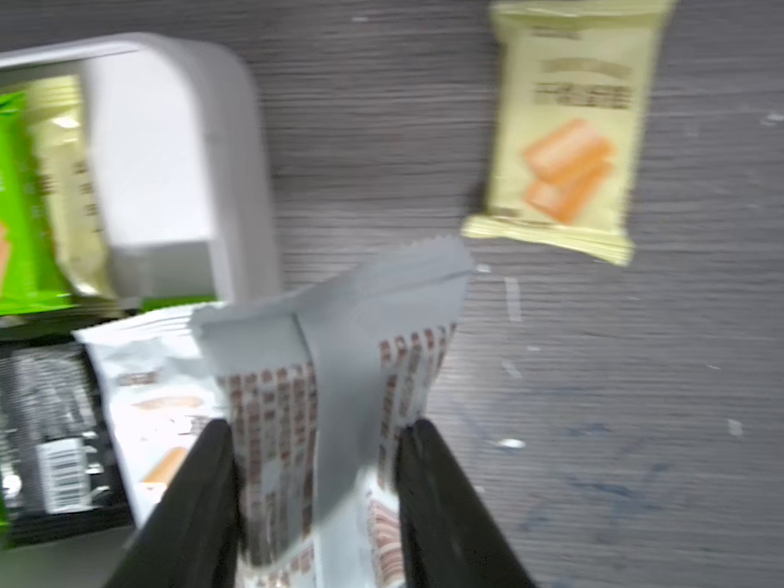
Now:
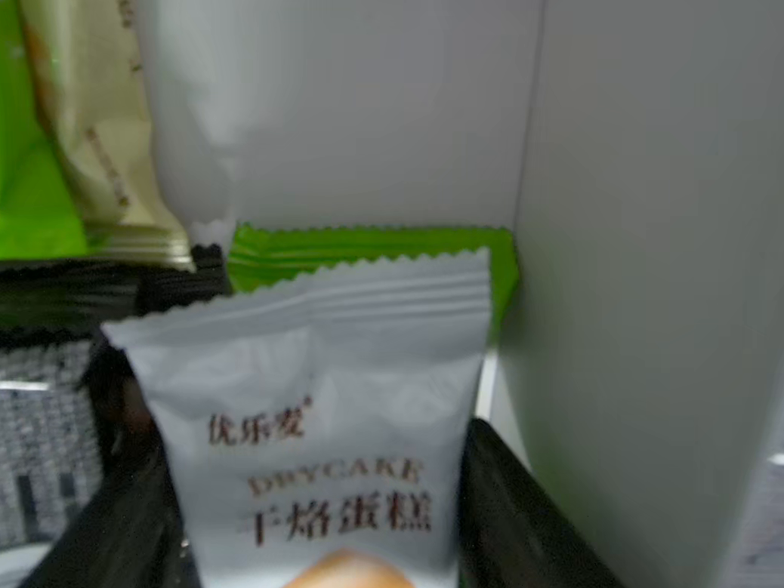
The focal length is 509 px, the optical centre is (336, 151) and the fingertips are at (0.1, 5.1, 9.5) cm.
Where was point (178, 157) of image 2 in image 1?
[118, 267]
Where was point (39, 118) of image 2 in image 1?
[51, 256]
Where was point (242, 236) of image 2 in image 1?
[144, 303]
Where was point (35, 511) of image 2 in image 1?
[66, 420]
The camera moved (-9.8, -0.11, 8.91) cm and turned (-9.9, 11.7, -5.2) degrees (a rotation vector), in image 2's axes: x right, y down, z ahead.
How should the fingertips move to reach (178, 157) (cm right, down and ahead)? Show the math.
Match in image 1: (118, 267)
Lens distortion: small
Without the rotation = (118, 267) rotated by (9.9, -11.7, 5.2) degrees = (-19, 158)
Disparity in x = -19 - 178 = -197 px
Pixels from centre = -19 - 336 = -355 px
Depth = (focal length * move right - pixels from centre * move ahead) / disparity = (509 * (-9.8) - (-355) * 8.91) / (-197) = (-4988.2 - (-3163.05)) / (-197) = -1825.15 / (-197) = 9.3 cm
Right of the camera = (x - centre x) * depth / focal length = (178 - 336) * 9.3 / 509 = -2.9 cm
Down from the camera = (y - centre y) * depth / focal length = (157 - 151) * 9.3 / 509 = 0.1 cm
Offset = (right, down, depth) - fingertips = (-2.9, 0.1, 9.3) - (0.1, 5.1, 9.5) = (-3.0, -5.0, -0.2) cm
If I closed now, would that point be between the fingertips? no
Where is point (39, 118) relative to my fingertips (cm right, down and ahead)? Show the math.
Match in image 1: (51, 256)
Lens distortion: small
Without the rotation = (51, 256) rotated by (9.9, -11.7, 5.2) degrees = (-104, 141)
Disparity in x = -104 - 39 = -143 px
Pixels from centre = -104 - 336 = -440 px
Depth = (focal length * move right - pixels from centre * move ahead) / disparity = (509 * (-9.8) - (-440) * 8.91) / (-143) = (-4988.2 - (-3920.4)) / (-143) = -1067.8 / (-143) = 7.5 cm
Right of the camera = (x - centre x) * depth / focal length = (39 - 336) * 7.5 / 509 = -4.4 cm
Down from the camera = (y - centre y) * depth / focal length = (118 - 151) * 7.5 / 509 = -0.5 cm
Offset = (right, down, depth) - fingertips = (-4.4, -0.5, 7.5) - (0.1, 5.1, 9.5) = (-4.5, -5.6, -2.0) cm
If I closed now, would that point be between the fingertips? no
